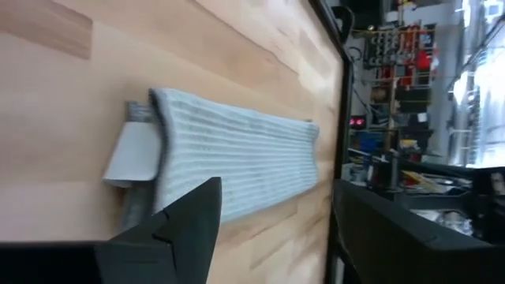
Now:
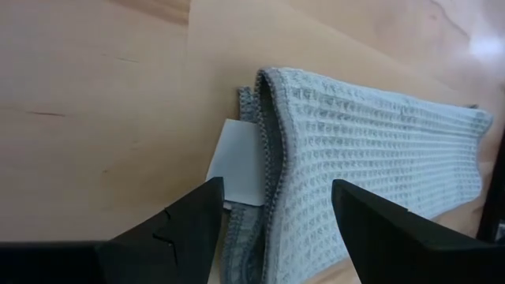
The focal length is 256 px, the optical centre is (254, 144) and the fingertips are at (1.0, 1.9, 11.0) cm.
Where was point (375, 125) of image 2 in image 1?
[231, 129]
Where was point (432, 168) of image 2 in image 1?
[279, 162]
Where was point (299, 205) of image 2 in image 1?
[177, 179]
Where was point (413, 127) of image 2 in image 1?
[261, 132]
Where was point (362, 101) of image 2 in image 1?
[220, 113]
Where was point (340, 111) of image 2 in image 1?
[204, 118]
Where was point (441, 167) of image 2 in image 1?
[286, 162]
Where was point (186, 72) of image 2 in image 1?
[89, 89]
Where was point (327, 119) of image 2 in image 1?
[194, 123]
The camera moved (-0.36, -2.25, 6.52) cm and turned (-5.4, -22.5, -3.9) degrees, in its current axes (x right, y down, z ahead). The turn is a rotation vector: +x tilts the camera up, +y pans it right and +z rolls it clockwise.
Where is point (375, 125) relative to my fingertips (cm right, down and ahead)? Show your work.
In image 1: (231, 129)
Lens distortion: small
Without the rotation = (231, 129) rotated by (5.4, 22.5, 3.9) degrees = (336, 105)
Shift in x = 336 - 375 = -39 px
Pixels from centre = 336 - 254 = 82 px
Depth = (focal length * move right - pixels from centre * move ahead) / shift = (256 * (-0.36) - 82 * 6.52) / (-39) = (-92.16 - 534.64) / (-39) = -626.8 / (-39) = 16.1 cm
Right of the camera = (x - centre x) * depth / focal length = (375 - 254) * 16.1 / 256 = 7.6 cm
Down from the camera = (y - centre y) * depth / focal length = (125 - 144) * 16.1 / 256 = -1.2 cm
Offset = (right, down, depth) - fingertips = (7.6, -1.2, 16.1) - (1.0, 1.9, 11.0) = (6.6, -3.1, 5.1) cm
Between the fingers? no
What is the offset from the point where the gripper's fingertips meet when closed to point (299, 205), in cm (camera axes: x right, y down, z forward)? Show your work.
In image 1: (177, 179)
Lens distortion: small
Without the rotation = (177, 179) rotated by (5.4, 22.5, 3.9) degrees = (279, 152)
Shift in y = 152 - 205 = -53 px
Pixels from centre = 152 - 144 = 8 px
Depth = (focal length * move down - pixels from centre * move ahead) / shift = (256 * (-2.25) - 8 * 6.52) / (-53) = (-576 - 52.16) / (-53) = -628.16 / (-53) = 11.9 cm
Right of the camera = (x - centre x) * depth / focal length = (299 - 254) * 11.9 / 256 = 2.1 cm
Down from the camera = (y - centre y) * depth / focal length = (205 - 144) * 11.9 / 256 = 2.8 cm
Offset = (right, down, depth) - fingertips = (2.1, 2.8, 11.9) - (1.0, 1.9, 11.0) = (1.1, 0.9, 0.9) cm
Between the fingers? maybe
